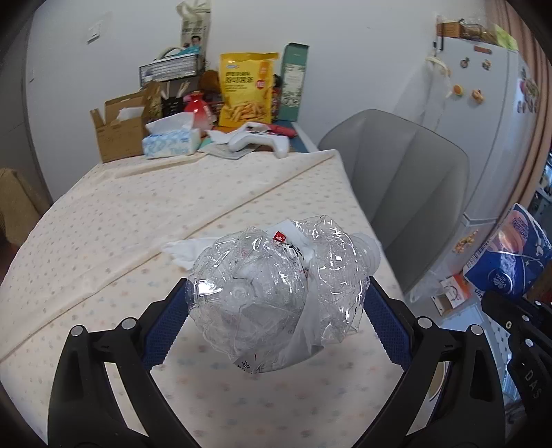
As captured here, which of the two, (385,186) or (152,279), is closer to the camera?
(152,279)

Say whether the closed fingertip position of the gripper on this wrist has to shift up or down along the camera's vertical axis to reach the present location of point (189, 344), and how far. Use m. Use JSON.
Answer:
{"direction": "down", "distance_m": 0.083}

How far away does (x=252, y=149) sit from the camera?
536 mm

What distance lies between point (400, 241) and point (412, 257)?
0.214 ft

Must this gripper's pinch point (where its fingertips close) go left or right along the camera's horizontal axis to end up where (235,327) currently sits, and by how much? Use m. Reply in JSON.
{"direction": "left", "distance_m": 0.018}

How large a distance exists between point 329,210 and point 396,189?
1.011ft

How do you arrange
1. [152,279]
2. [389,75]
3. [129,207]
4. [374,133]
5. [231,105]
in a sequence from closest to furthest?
[152,279], [129,207], [374,133], [231,105], [389,75]

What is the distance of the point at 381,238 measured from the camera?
568mm

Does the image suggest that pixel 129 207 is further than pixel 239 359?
Yes

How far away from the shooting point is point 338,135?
59.3 centimetres

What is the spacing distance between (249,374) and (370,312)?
5.05 inches

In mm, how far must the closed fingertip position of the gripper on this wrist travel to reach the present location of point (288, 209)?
221

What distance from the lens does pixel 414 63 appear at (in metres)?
0.692

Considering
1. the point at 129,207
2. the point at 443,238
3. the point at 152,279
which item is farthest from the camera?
the point at 443,238

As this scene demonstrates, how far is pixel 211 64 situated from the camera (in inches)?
27.66

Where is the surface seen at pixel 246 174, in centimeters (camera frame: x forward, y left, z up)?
(38.4, 5.5, 8.6)

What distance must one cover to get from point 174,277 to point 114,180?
1.091 ft

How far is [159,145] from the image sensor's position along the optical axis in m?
0.441

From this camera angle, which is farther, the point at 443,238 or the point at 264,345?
the point at 443,238

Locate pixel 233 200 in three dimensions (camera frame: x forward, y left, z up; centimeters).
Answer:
(33.0, 6.8, 3.3)

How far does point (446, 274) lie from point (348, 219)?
1146mm

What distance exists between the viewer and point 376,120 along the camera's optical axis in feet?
1.798

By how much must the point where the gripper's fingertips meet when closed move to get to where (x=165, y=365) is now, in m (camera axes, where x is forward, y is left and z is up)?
(0.014, 0.103, -0.100)

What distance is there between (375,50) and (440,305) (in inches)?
57.25

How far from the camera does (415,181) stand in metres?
0.469

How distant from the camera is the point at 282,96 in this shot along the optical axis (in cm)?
76.7

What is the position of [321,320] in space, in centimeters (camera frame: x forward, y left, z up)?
(8.4, -2.0, -4.3)
